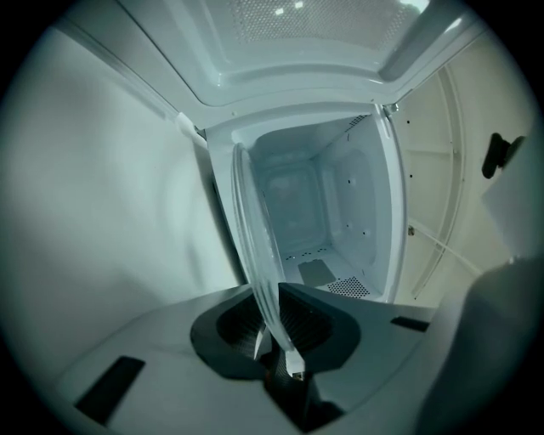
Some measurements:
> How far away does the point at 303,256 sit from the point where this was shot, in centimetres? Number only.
36.2
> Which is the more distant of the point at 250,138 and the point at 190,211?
point at 250,138
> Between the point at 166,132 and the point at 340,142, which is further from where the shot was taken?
point at 340,142
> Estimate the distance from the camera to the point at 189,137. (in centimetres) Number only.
11.4
